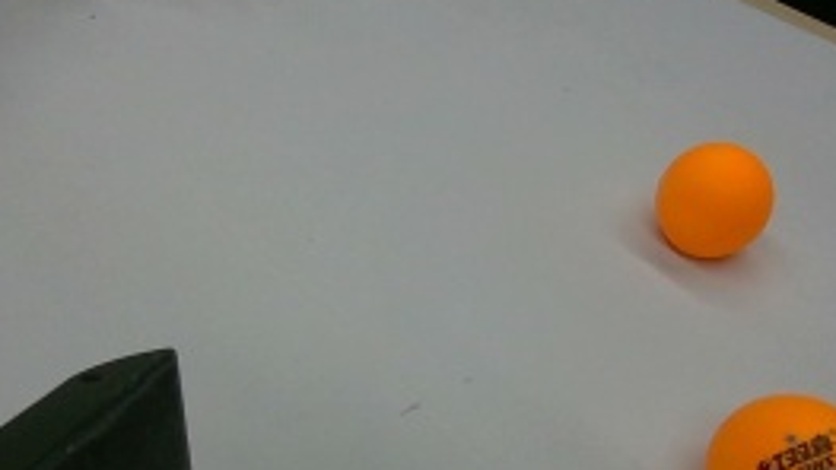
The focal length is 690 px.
Q: What gripper opening do I need for the orange ball at (713,195)?
A: 3.6 centimeters
